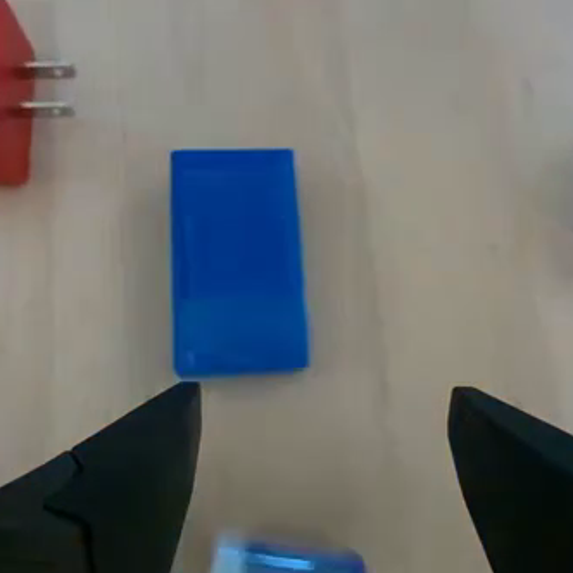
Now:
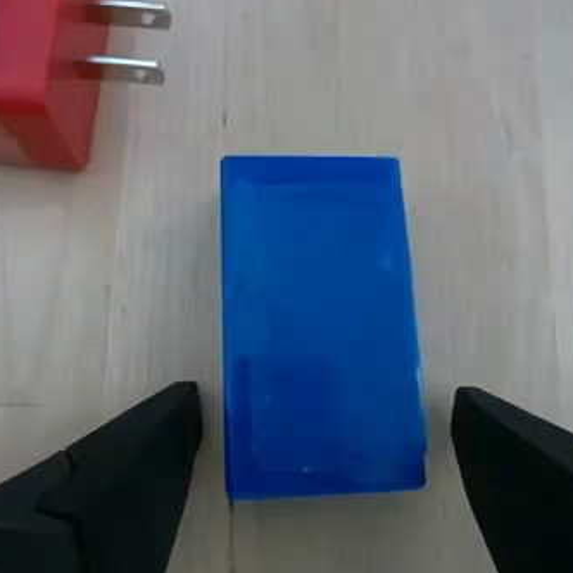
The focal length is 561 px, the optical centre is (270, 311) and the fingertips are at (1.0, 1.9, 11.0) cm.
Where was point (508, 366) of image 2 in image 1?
[351, 289]
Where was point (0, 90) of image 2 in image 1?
out of view
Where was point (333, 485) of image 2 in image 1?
[249, 369]
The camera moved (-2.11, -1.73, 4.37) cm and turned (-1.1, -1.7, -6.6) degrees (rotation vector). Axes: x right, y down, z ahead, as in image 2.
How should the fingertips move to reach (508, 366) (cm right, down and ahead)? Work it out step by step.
Match in image 1: (351, 289)
Lens distortion: small
With the camera's turn undone = (351, 289) rotated by (1.1, 1.7, 6.6) degrees = (371, 289)
Shift in x = 371 - 508 = -137 px
Pixels from centre = 371 - 270 = 101 px
Depth = (focal length × move right - pixels from centre × move ahead) / shift = (561 × (-2.11) - 101 × 4.37) / (-137) = (-1183.71 - 441.37) / (-137) = -1625.08 / (-137) = 11.9 cm
Right of the camera = (x - centre x) × depth / focal length = (508 - 270) × 11.9 / 561 = 5.0 cm
Down from the camera = (y - centre y) × depth / focal length = (366 - 311) × 11.9 / 561 = 1.2 cm
From the fingertips = (right, down, depth) - fingertips = (5.0, 1.2, 11.9) - (1.0, 1.9, 11.0) = (4.0, -0.7, 0.9) cm
If I closed now, would that point be between the fingertips? maybe
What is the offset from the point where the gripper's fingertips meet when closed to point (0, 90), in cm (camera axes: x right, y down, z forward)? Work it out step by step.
Match in image 1: out of view, so can't triangulate
Depth by eye ≈ 9.4 cm
Right of the camera = (x - centre x) × depth / focal length = (0 - 270) × 9.4 / 561 = -4.5 cm
Down from the camera = (y - centre y) × depth / focal length = (90 - 311) × 9.4 / 561 = -3.7 cm
From the fingertips = (right, down, depth) - fingertips = (-4.5, -3.7, 9.4) - (1.0, 1.9, 11.0) = (-5.5, -5.6, -1.6) cm
If I closed now, would that point be between the fingertips? no
